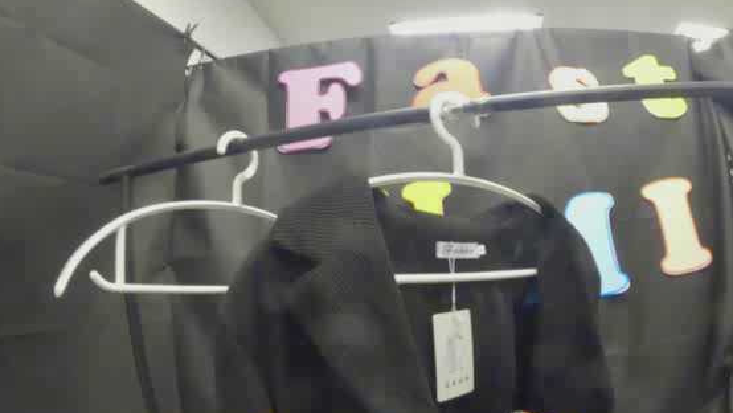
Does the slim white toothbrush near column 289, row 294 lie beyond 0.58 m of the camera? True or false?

I can't tell, because I don't see any slim white toothbrush.

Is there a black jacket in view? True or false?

true

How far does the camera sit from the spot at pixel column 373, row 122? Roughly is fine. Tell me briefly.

The spot at pixel column 373, row 122 has a depth from the camera of 0.44 m.

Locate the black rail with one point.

column 609, row 94

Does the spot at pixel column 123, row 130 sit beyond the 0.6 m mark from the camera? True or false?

true

